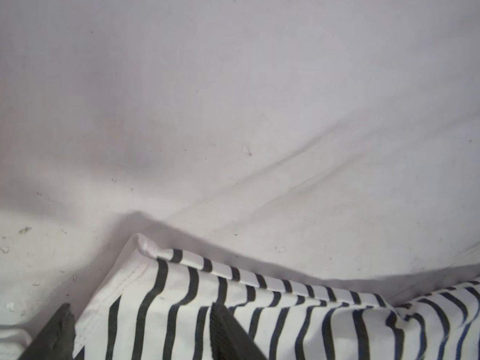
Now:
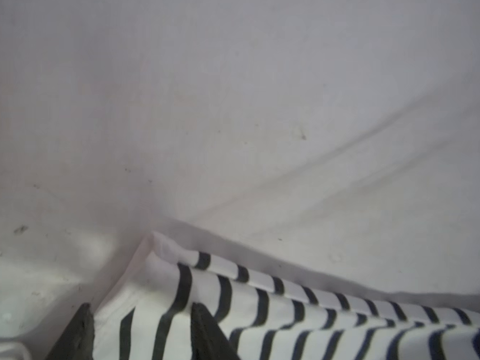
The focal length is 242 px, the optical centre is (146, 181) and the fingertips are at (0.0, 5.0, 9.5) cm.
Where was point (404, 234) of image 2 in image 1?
[333, 230]
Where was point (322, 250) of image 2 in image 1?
[269, 243]
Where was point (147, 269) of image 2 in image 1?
[132, 263]
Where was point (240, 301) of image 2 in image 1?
[205, 286]
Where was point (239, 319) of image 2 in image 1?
[204, 300]
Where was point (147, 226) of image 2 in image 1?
[131, 226]
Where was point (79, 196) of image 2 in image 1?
[74, 200]
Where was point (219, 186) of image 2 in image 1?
[186, 191]
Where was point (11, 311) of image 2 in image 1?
[14, 301]
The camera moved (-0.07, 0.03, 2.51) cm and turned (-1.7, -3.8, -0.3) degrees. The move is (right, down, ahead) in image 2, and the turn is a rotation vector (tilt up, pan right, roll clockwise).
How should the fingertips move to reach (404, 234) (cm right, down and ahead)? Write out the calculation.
Same point in image 1: (333, 230)
Lens distortion: small
With the camera's turn undone = (333, 230) rotated by (1.7, 3.8, 0.3) degrees = (359, 226)
Shift in x = 359 - 404 = -45 px
Pixels from centre = 359 - 146 = 213 px
Depth = (focal length × move right - pixels from centre × move ahead) / shift = (242 × (-0.07) - 213 × 2.51) / (-45) = (-16.94 - 534.63) / (-45) = -551.57 / (-45) = 12.3 cm
Right of the camera = (x - centre x) × depth / focal length = (404 - 146) × 12.3 / 242 = 13.1 cm
Down from the camera = (y - centre y) × depth / focal length = (234 - 181) × 12.3 / 242 = 2.7 cm
From the fingertips = (right, down, depth) - fingertips = (13.1, 2.7, 12.3) - (0.0, 5.0, 9.5) = (13.1, -2.3, 2.8) cm
Between the fingers? no
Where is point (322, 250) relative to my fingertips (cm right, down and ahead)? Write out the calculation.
Same point in image 1: (269, 243)
Lens distortion: small
With the camera's turn undone = (269, 243) rotated by (1.7, 3.8, 0.3) degrees = (289, 238)
Shift in x = 289 - 322 = -33 px
Pixels from centre = 289 - 146 = 143 px
Depth = (focal length × move right - pixels from centre × move ahead) / shift = (242 × (-0.07) - 143 × 2.51) / (-33) = (-16.94 - 358.93) / (-33) = -375.87 / (-33) = 11.4 cm
Right of the camera ≈ 8.3 cm
Down from the camera ≈ 3.1 cm
From the fingertips = (right, down, depth) - fingertips = (8.3, 3.1, 11.4) - (0.0, 5.0, 9.5) = (8.3, -1.9, 1.9) cm
Between the fingers? no
